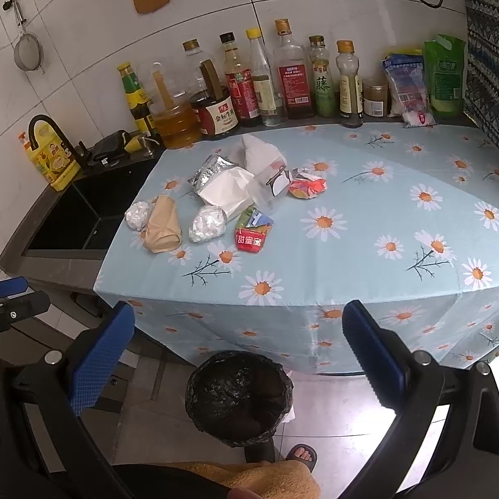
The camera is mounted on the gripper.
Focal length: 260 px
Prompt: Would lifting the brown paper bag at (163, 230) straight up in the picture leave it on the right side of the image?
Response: no

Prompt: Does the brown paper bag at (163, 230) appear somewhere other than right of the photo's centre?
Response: yes

